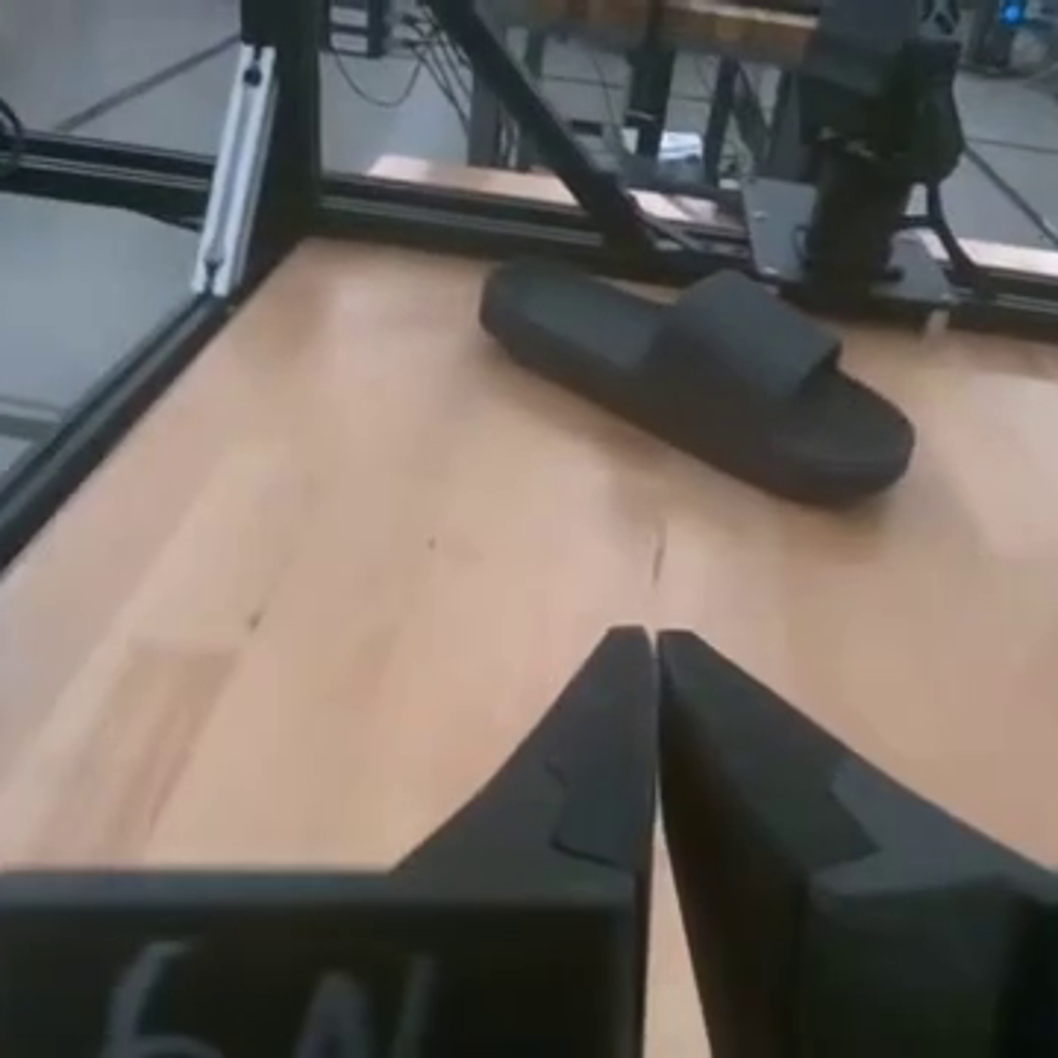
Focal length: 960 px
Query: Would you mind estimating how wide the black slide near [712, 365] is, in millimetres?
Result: 87mm
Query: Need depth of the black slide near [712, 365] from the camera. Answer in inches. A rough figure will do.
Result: 17in
